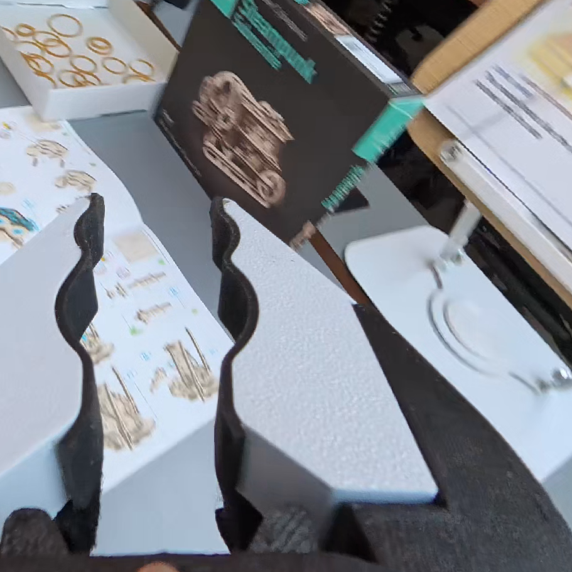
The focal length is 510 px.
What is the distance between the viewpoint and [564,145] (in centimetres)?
36.0

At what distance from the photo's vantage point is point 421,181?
2.10 metres

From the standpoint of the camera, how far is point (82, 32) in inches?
19.19

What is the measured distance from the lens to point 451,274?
538 mm

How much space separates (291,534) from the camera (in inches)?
2.47

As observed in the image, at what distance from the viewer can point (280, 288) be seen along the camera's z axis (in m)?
0.10

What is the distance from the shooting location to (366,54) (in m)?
0.33

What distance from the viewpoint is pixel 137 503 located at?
27.1 centimetres

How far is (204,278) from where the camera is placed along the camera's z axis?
15.12 inches
